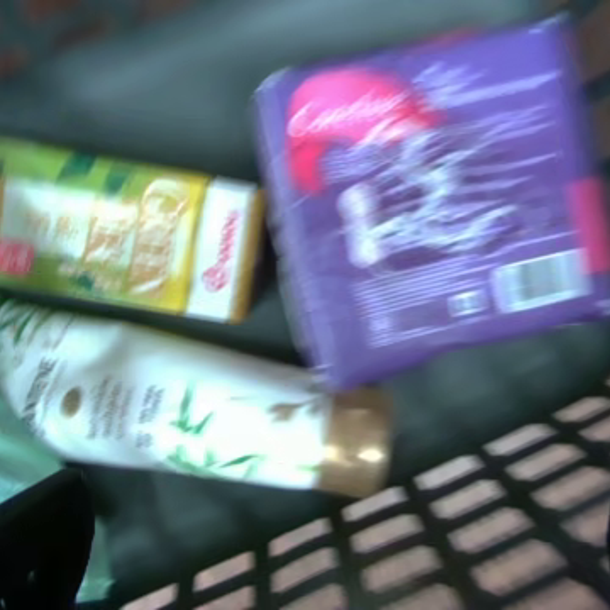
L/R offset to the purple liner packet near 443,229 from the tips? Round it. 4cm right to line up with the purple liner packet near 443,229.
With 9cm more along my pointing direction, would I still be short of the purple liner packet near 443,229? yep
